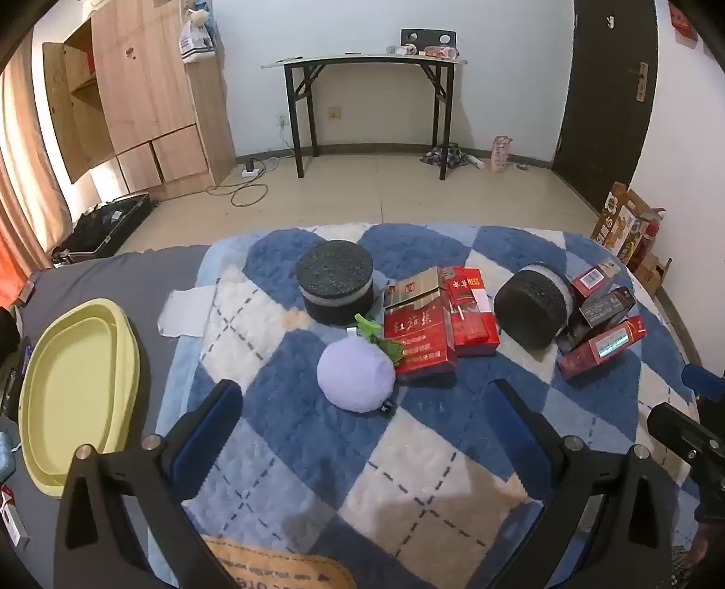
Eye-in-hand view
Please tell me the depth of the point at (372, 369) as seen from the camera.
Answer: 7.5 inches
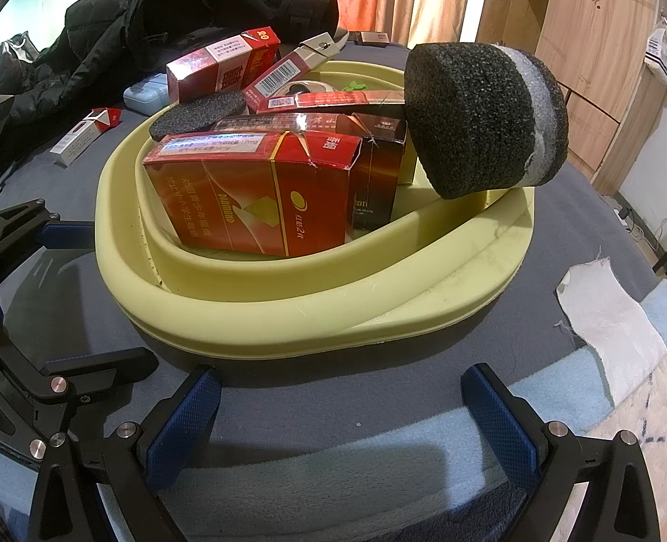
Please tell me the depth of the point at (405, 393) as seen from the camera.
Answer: 4.4 inches
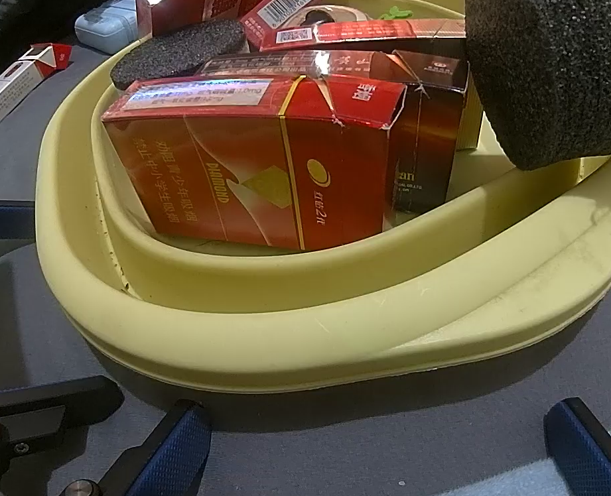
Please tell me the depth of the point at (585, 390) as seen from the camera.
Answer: 4.2 inches
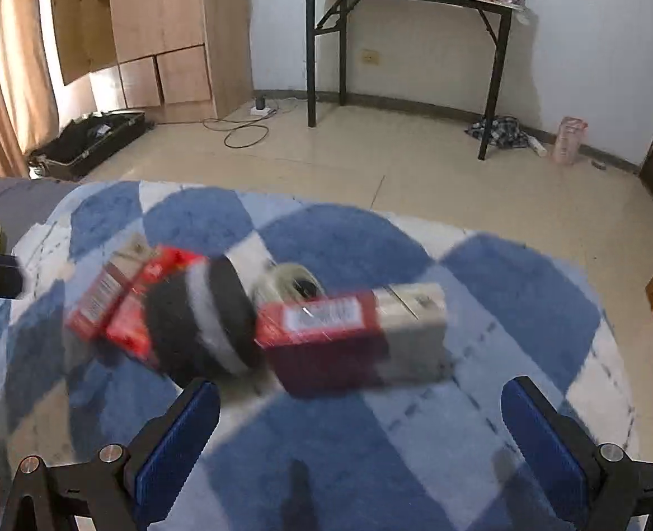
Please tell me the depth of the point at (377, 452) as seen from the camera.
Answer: 6.8 inches
